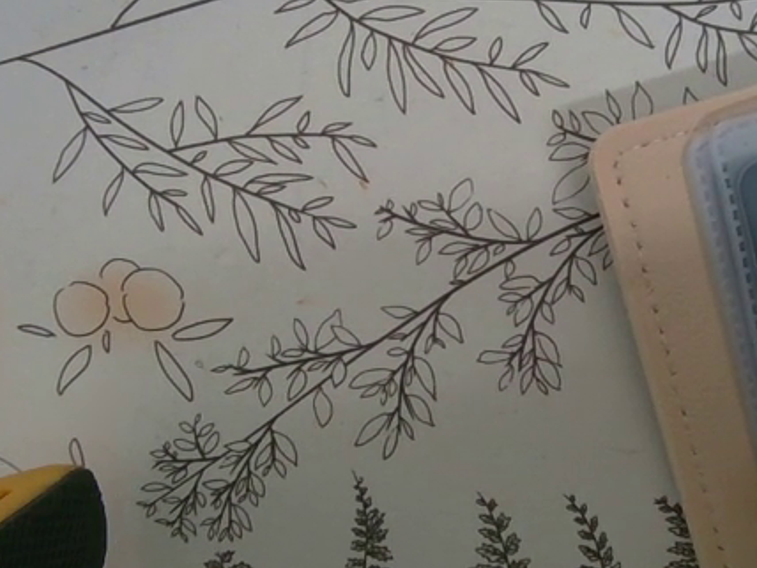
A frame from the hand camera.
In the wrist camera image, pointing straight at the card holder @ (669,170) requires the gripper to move up.
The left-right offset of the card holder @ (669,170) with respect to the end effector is 0.03 meters to the right.
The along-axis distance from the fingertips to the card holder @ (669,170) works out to 0.02 meters.
